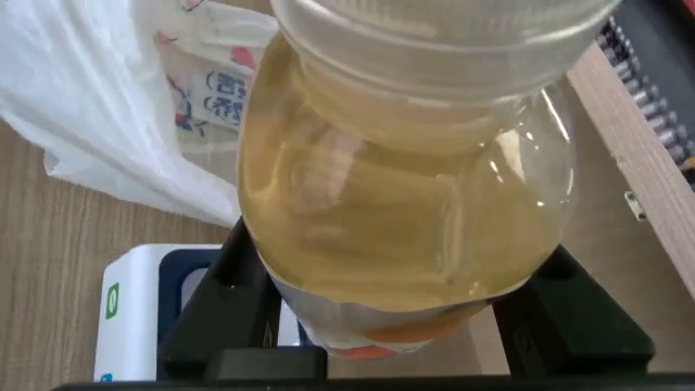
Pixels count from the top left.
The image puts the point at (87,365) at a depth of 7.6 inches.
Of the scanner at (142,332) and the point at (210,117), the one with the larger depth is the point at (210,117).
In this image, the depth of the point at (241,87) is roughly 13.1 inches.
Seen from the camera, the point at (55,178) lies at a depth of 8.2 inches.
